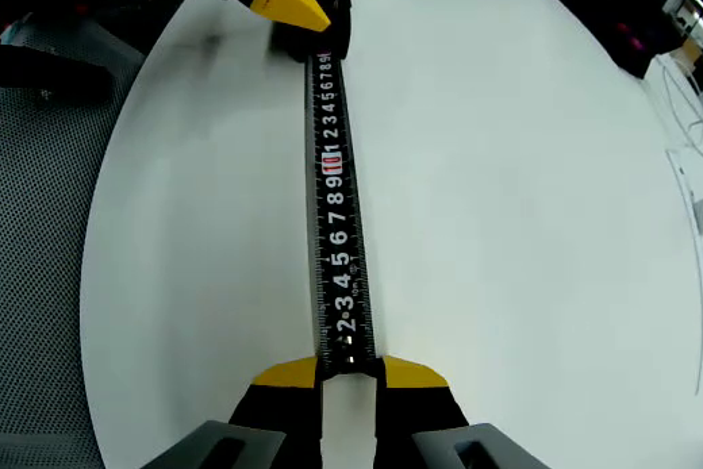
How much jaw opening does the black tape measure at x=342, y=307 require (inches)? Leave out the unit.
1
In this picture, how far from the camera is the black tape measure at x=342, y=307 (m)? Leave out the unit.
0.12
